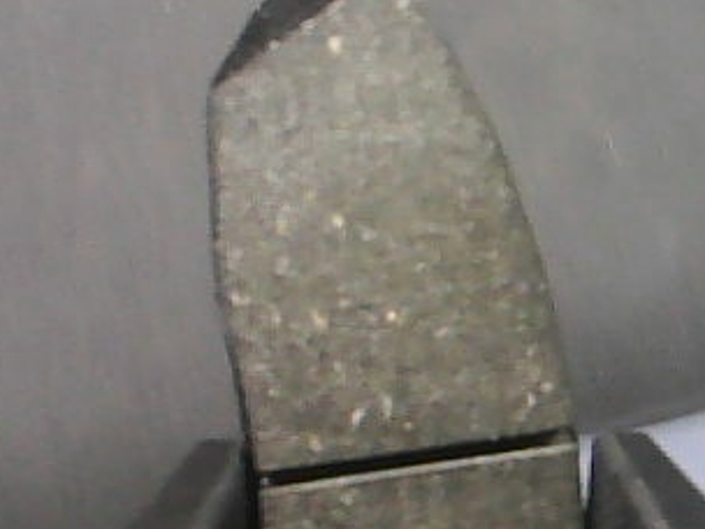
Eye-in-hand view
Question: Please tell me the depth of the spot at (172, 435) as seen from the camera.
A: 7.1 cm B: 51.4 cm C: 13.8 cm D: 26.6 cm
Answer: D: 26.6 cm

Question: Please tell me the depth of the spot at (346, 61) as seen from the camera.
A: 6.7 cm B: 3.7 cm C: 22.5 cm D: 12.3 cm
Answer: D: 12.3 cm

Question: Please tell me the depth of the spot at (379, 349) as seen from the camera.
A: 11.4 cm B: 18.3 cm
Answer: A: 11.4 cm

Question: Please tell me the depth of the spot at (284, 319) as seen from the camera.
A: 11.5 cm B: 34.5 cm C: 19.9 cm D: 59.8 cm
Answer: A: 11.5 cm

Question: Please tell me the depth of the spot at (184, 425) as seen from the camera.
A: 7.4 cm B: 26.6 cm C: 17.3 cm D: 11.3 cm
Answer: B: 26.6 cm

Question: Please tell me the depth of the spot at (355, 448) as seen from the camera.
A: 23.8 cm B: 50.1 cm C: 11.3 cm D: 5.4 cm
Answer: C: 11.3 cm

Question: Distance between the spot at (379, 277) and the spot at (172, 435) please
A: 4.4 cm B: 8.4 cm C: 16.1 cm
Answer: C: 16.1 cm

Question: Between the spot at (346, 61) and the spot at (184, 425), how far is it?
A: 28.5 cm B: 4.9 cm C: 15.9 cm D: 8.9 cm
Answer: C: 15.9 cm

